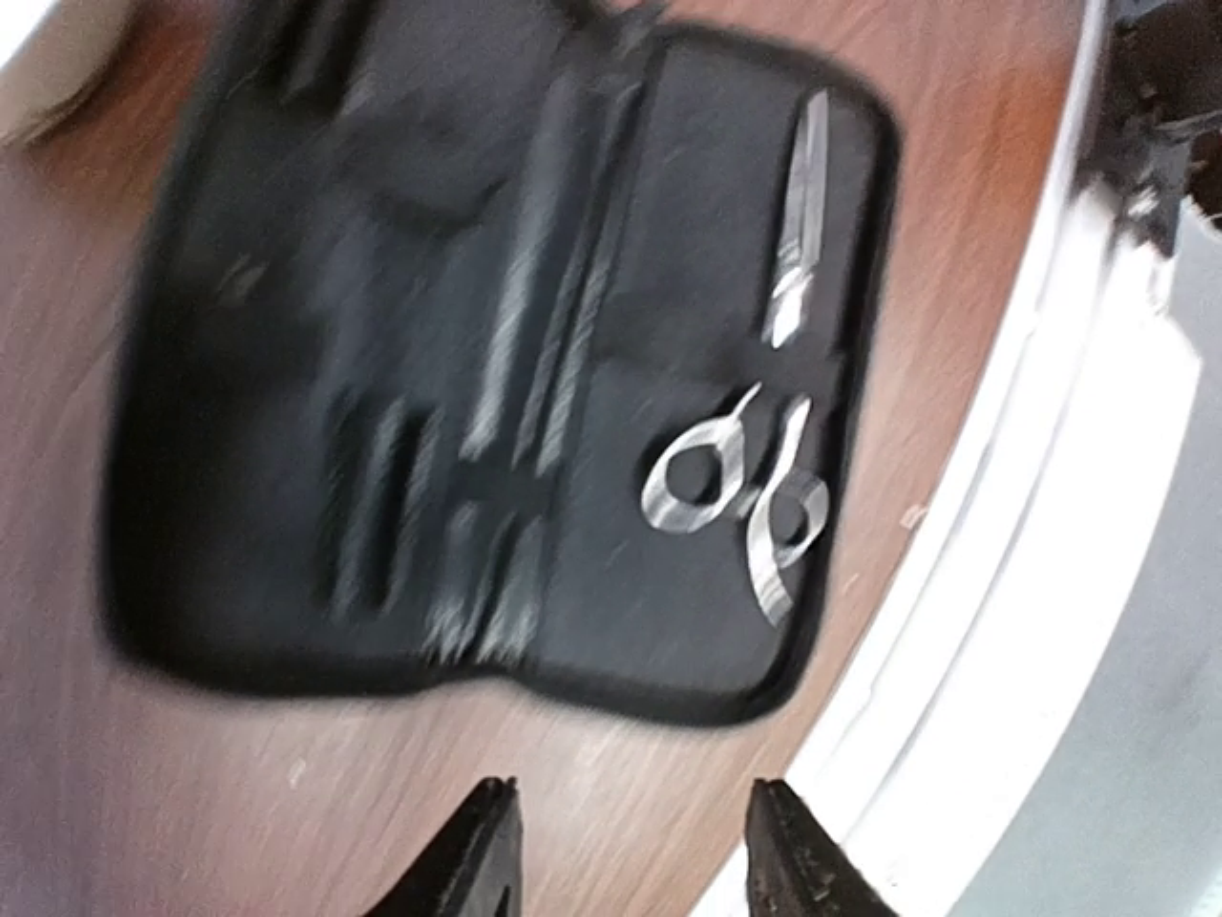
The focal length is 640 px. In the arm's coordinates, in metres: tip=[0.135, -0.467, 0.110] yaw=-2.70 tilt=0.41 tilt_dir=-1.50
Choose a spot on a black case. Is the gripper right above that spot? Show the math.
Black case: pixel (461, 256)
Going straight down, the gripper lands at: (583, 640)
Error right in the picture ≈ -0.036 m
Error up in the picture ≈ 0.109 m
Picture right, in the arm's axes = (cos(yaw), sin(yaw)) = (cos(-2.70), sin(-2.70)) = (-0.904, -0.427)
Picture up, in the arm's axes = (-sin(yaw), cos(yaw)) = (0.427, -0.904)
Move = error right × picture right + error up × picture up = -0.036 × (-0.904, -0.427) + 0.109 × (0.427, -0.904) = (0.079, -0.083) m
Goal = tip + move = (0.135, -0.467) + (0.079, -0.083) = (0.214, -0.550) m
Distance to move = √(0.079² + (-0.083)²) = 0.115 m
Lined up (within 0.02 m)? 0.115 ≥ 0.02, so no
